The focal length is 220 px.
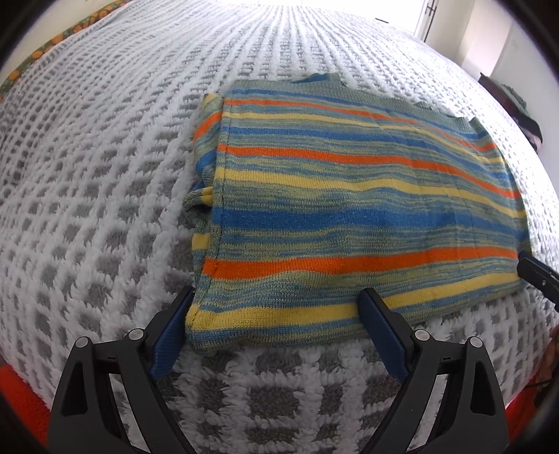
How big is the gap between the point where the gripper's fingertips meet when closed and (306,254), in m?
0.035

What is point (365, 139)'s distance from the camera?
0.156 metres

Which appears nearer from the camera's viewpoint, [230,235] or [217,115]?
[230,235]

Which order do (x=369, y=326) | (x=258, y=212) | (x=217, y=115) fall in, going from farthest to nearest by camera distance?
(x=217, y=115), (x=258, y=212), (x=369, y=326)

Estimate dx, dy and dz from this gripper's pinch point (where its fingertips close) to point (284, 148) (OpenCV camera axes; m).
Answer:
(0.005, -0.094, 0.011)

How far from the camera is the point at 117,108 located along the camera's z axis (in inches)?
7.19

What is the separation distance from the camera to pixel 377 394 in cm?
8.5

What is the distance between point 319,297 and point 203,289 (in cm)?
5.8

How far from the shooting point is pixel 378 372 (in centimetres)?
9.2

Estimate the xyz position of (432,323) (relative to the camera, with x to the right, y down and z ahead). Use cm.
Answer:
(10.2, 5.9, 10.5)

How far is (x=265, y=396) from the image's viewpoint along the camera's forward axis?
8.4cm

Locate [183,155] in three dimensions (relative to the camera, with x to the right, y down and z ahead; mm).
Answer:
(-72, -59, 145)

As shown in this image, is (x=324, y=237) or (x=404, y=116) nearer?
(x=324, y=237)

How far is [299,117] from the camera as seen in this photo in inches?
6.44

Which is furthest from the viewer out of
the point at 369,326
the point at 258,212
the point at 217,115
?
the point at 217,115

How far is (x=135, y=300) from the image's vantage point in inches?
3.89

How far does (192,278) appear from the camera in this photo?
10.8cm

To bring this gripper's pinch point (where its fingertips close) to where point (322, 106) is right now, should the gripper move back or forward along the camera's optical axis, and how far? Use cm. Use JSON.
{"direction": "forward", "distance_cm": 4.7}

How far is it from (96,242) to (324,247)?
0.492 feet

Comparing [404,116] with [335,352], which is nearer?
[335,352]

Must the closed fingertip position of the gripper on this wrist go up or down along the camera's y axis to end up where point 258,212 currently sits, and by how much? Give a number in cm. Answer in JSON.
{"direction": "up", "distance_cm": 4.6}

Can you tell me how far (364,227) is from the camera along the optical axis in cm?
11.6

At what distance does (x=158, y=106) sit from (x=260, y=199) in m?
0.182

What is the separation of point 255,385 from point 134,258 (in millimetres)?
100

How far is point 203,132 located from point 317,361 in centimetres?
17.6

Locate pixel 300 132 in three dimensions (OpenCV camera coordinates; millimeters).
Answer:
(18, -78, 153)
